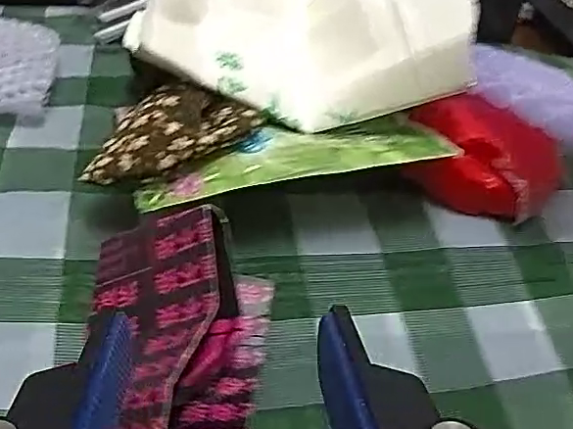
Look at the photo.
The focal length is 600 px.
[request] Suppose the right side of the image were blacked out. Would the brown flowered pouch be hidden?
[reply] No.
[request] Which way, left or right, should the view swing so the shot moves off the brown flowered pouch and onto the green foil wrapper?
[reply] Right.
